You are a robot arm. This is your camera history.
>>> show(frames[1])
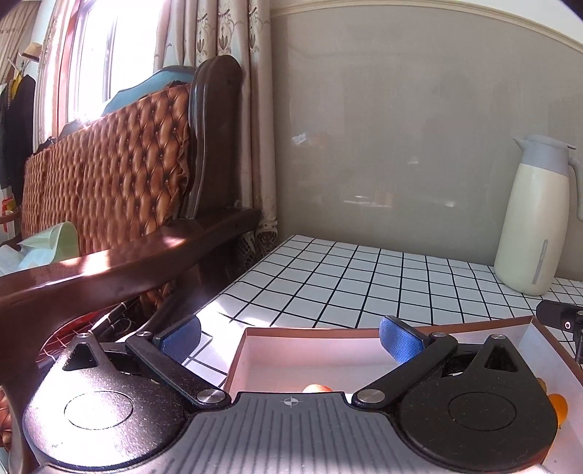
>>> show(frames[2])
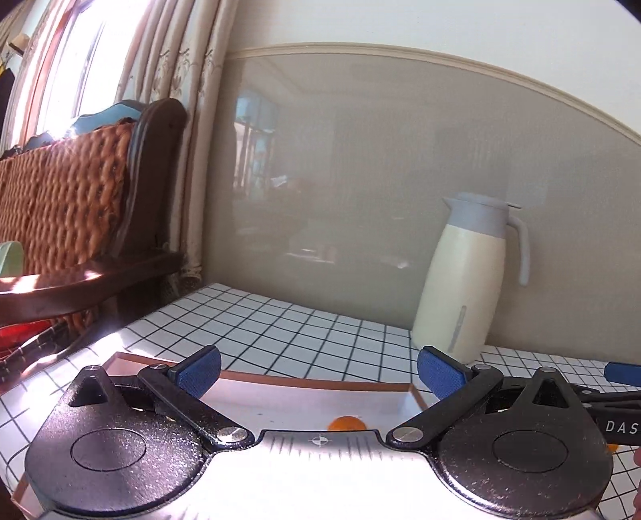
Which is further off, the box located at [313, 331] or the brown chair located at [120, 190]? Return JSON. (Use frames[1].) {"answer": "brown chair"}
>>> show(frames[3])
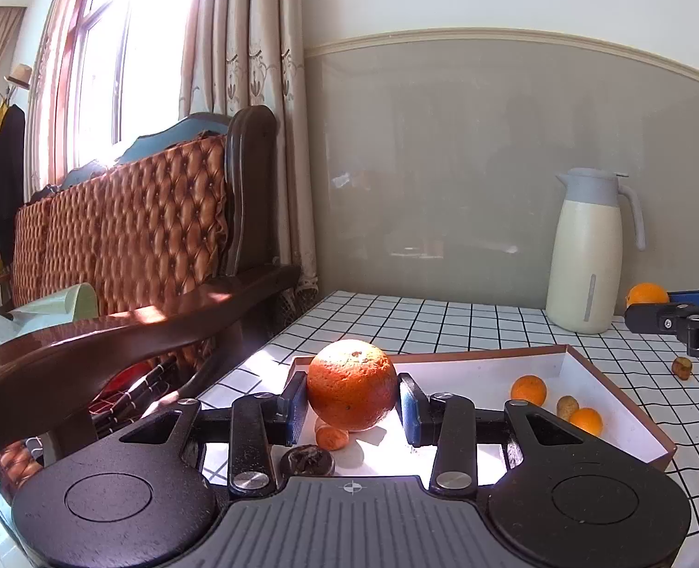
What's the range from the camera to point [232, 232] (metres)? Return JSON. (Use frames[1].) {"answer_m": 0.477}
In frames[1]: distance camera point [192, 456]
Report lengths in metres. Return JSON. {"answer_m": 0.040}
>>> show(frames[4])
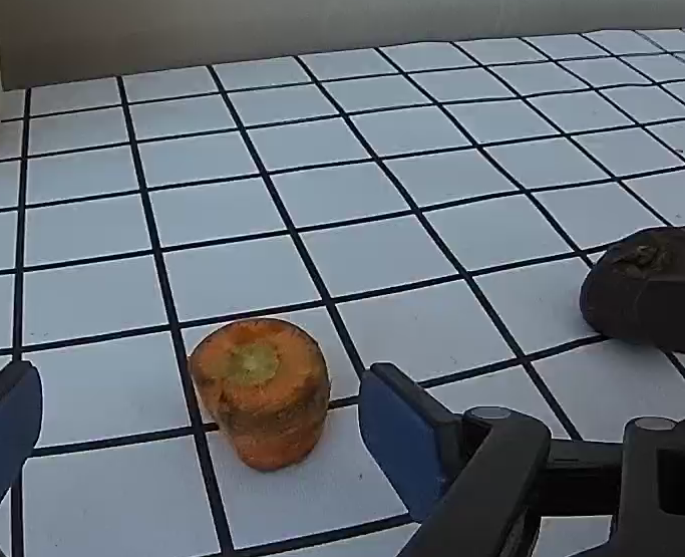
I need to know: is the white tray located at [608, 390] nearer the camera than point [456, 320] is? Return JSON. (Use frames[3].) {"answer": true}
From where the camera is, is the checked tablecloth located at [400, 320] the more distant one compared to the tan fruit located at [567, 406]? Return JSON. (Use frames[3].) {"answer": true}
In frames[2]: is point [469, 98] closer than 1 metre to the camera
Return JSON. {"answer": true}
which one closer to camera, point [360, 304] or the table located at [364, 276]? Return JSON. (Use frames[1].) {"answer": "point [360, 304]"}
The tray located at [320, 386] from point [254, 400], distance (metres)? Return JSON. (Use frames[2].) {"answer_m": 0.069}
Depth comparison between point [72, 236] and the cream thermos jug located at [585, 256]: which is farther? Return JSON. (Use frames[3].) {"answer": "point [72, 236]"}
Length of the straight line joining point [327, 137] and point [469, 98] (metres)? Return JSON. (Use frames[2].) {"answer_m": 0.299}
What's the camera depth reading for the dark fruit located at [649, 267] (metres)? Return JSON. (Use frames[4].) {"answer_m": 0.211}
